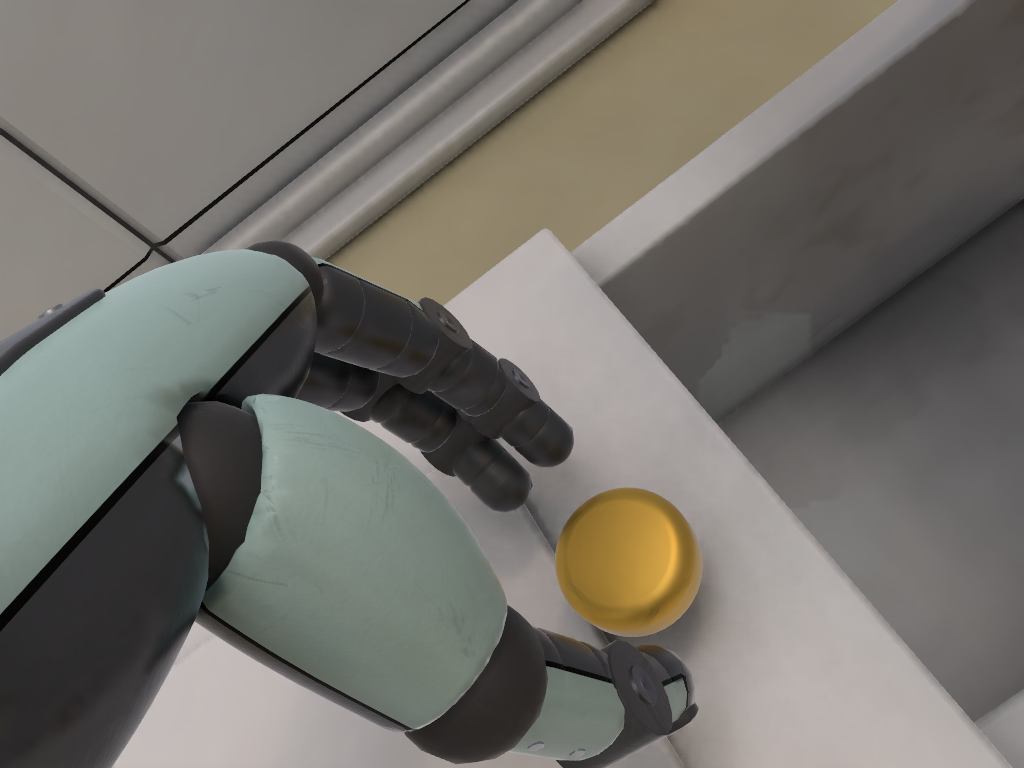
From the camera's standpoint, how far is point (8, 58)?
0.384 m

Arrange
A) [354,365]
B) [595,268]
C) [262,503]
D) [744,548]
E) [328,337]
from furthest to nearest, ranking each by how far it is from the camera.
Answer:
[595,268], [744,548], [354,365], [328,337], [262,503]

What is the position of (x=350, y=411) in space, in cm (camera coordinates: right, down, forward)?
(-3.2, 0.6, 16.3)

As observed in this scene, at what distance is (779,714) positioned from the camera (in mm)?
156

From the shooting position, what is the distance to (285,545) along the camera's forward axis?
0.245 ft

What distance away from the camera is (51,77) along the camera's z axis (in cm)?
39.8

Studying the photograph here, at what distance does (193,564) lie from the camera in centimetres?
6.8

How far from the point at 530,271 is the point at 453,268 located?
229 mm

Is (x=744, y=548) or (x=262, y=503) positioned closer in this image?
(x=262, y=503)

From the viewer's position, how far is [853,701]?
15.2 centimetres

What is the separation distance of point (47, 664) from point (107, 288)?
49.9cm

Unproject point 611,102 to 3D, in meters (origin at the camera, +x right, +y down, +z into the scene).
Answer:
(0.056, -0.160, 0.461)

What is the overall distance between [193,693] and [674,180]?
0.197 metres

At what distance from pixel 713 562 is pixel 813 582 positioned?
20mm

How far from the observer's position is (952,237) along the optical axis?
1.062 ft

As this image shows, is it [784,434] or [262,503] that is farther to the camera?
[784,434]

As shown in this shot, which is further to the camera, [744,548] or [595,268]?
[595,268]

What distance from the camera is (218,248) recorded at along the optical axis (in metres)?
0.495

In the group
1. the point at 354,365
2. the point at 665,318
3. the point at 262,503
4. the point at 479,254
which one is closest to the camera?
the point at 262,503

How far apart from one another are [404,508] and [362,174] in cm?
44.6

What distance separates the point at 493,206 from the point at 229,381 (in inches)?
15.43

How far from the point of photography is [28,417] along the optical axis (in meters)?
0.065

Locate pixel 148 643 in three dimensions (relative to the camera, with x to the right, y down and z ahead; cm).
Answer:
(-2.8, 2.0, 6.2)
